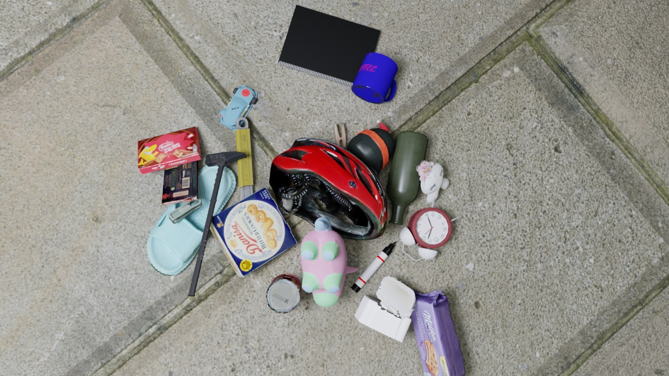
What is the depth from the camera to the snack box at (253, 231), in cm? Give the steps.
Edges: (223, 249), (282, 215)
True span across the line of sight: about 14.8 cm
Apparent span = sqrt((282 - 223)^2 + (249 - 215)^2) = 68 px
Focal length: about 480 px
Depth = focal length * true span / apparent span = 480 * 14.8 / 68 = 104.5 cm
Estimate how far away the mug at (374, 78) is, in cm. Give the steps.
Edges: (375, 52), (375, 103)
True span across the line of sight: about 11.7 cm
Apparent span = 103 - 52 = 51 px
Depth = focal length * true span / apparent span = 480 * 11.7 / 51 = 110.1 cm
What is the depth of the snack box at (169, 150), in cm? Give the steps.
Edges: (137, 159), (199, 143)
True span across the line of sight: about 14.1 cm
Apparent span = sqrt((199 - 137)^2 + (159 - 143)^2) = 64 px
Depth = focal length * true span / apparent span = 480 * 14.1 / 64 = 105.8 cm
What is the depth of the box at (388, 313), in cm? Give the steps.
Edges: (400, 281), (376, 331)
True span across the line of sight: about 12.0 cm
Apparent span = sqrt((400 - 376)^2 + (331 - 281)^2) = 55 px
Depth = focal length * true span / apparent span = 480 * 12.0 / 55 = 104.7 cm
